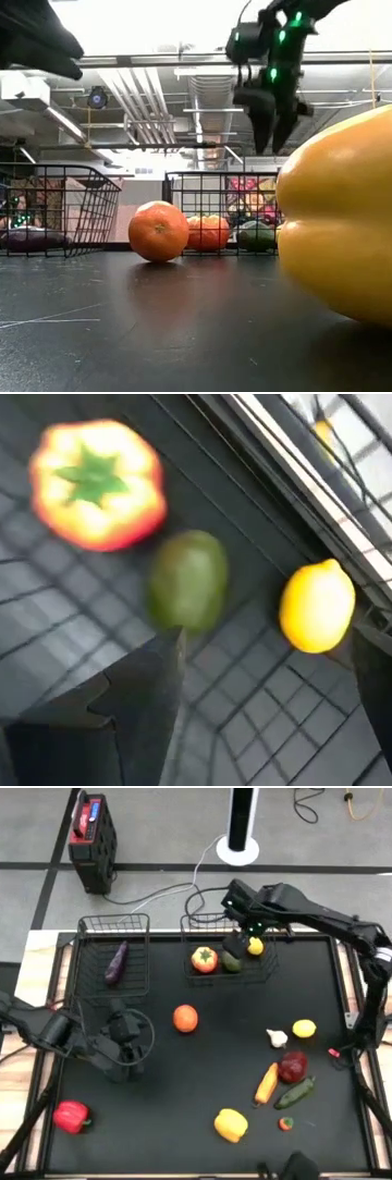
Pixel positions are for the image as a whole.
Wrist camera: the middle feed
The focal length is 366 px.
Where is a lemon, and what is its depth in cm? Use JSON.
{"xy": [318, 606], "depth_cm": 26.3}
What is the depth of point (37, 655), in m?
0.270
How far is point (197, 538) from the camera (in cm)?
25.1
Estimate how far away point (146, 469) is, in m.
0.235
